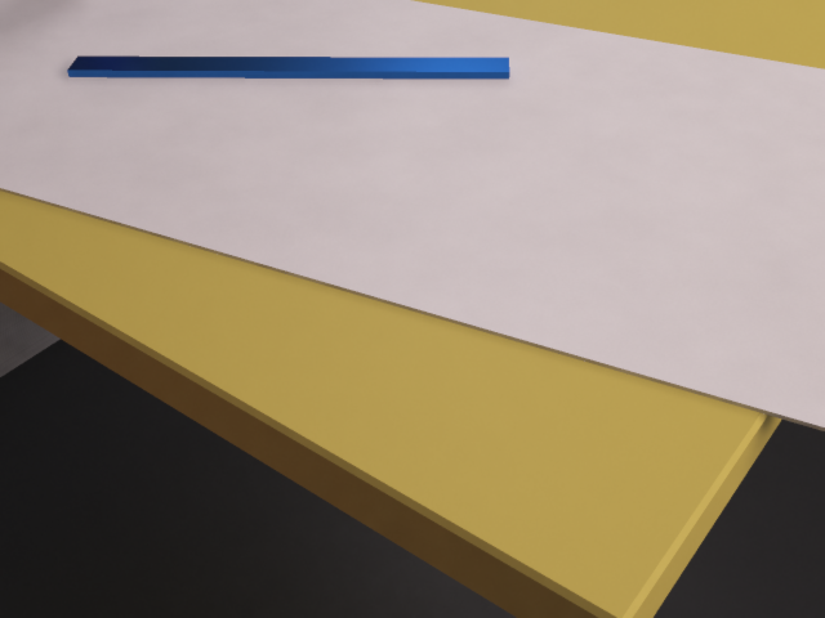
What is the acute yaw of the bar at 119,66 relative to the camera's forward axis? 86 degrees
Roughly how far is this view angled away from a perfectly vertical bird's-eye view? 51 degrees
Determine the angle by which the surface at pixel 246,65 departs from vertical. 89 degrees
